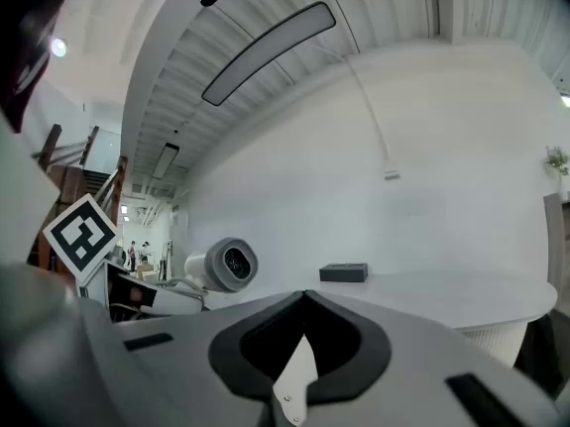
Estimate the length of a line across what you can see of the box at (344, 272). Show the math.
Actual size ≈ 26.0 cm
Endpoints: (319, 272), (368, 272)
Size in pixels = 368 − 319 = 49 px
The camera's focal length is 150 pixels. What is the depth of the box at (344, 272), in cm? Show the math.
Depth = focal length × actual size / size in pixels = 150 × 26.0 / 49 = 79.6 cm
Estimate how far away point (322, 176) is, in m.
1.01
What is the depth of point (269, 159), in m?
1.31
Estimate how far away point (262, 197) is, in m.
1.30
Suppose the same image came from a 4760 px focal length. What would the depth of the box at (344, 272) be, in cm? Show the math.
Depth = focal length × actual size / size in pixels = 4760 × 26.0 / 49 = 2525.7 cm
